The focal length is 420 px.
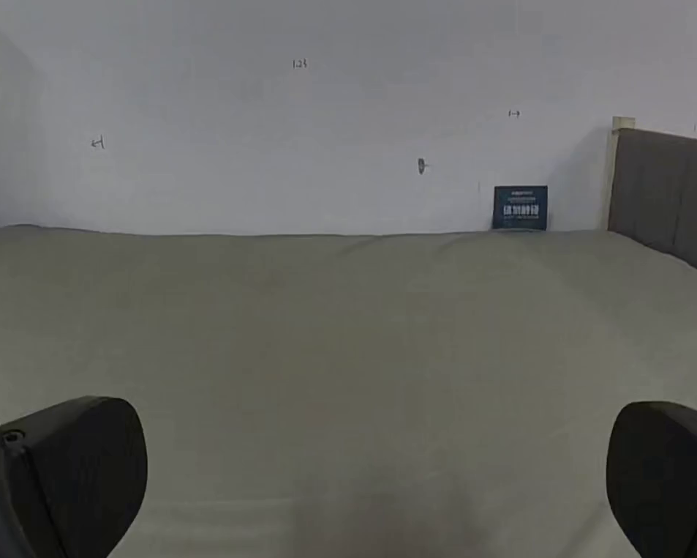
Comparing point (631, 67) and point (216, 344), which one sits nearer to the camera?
point (216, 344)

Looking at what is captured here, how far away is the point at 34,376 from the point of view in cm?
49.2

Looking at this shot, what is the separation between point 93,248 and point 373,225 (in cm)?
79.0

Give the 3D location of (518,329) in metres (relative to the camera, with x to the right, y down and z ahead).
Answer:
(0.270, 0.089, 0.631)

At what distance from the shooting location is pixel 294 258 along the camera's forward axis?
951 mm

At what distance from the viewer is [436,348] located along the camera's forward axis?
604 mm

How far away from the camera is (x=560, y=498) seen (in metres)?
0.347

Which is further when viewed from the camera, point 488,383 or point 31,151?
point 31,151

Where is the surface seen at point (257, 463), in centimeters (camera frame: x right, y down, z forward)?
(-9.7, 19.8, 41.4)

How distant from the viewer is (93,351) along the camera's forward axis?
1.879ft

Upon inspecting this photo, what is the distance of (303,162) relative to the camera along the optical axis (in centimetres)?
110.9

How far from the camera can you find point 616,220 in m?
1.018

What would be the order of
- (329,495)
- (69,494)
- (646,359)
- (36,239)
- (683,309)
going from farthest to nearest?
(36,239) > (683,309) > (646,359) > (329,495) > (69,494)

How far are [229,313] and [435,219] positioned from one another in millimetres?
697

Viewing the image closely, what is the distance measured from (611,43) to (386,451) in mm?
1275

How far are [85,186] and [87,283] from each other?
0.530m

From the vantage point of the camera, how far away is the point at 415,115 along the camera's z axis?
3.471ft

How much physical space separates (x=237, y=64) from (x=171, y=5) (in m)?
0.275

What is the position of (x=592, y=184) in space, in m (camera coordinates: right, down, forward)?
(0.765, -0.273, 1.131)

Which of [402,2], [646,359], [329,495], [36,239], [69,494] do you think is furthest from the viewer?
[36,239]

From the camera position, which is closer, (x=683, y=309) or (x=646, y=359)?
(x=646, y=359)

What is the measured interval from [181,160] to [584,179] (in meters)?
1.222

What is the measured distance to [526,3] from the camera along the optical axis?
917mm
